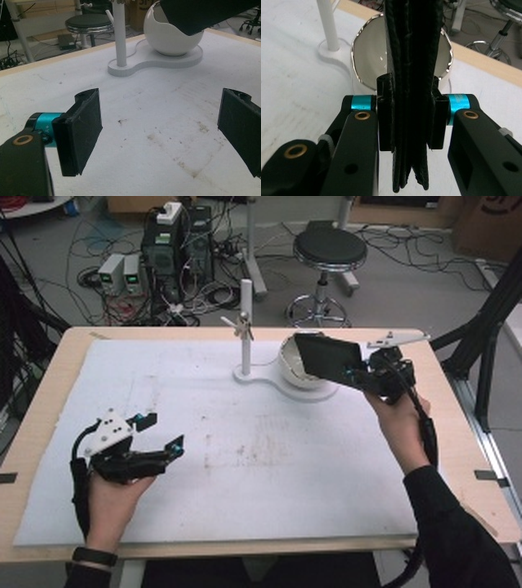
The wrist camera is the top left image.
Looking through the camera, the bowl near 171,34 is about 34.7cm away.
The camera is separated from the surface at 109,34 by 250.8cm.
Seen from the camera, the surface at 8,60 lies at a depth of 175.2cm.
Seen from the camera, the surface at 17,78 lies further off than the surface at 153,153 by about 14.5cm.
